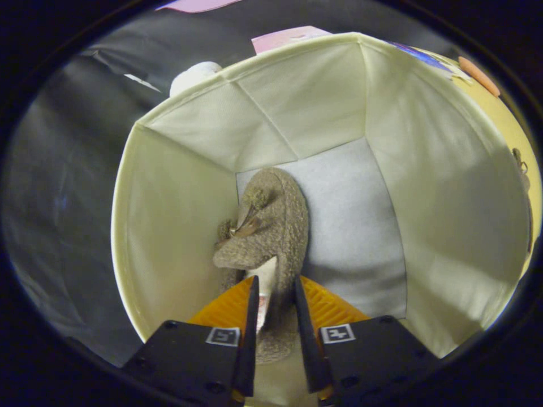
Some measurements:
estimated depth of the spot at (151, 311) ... 3.8 in
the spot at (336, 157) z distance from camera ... 7.9 in
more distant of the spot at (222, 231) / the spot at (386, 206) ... the spot at (222, 231)
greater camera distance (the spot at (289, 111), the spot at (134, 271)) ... the spot at (289, 111)
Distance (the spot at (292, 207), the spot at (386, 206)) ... 4.0 in
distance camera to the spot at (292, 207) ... 6.7 in
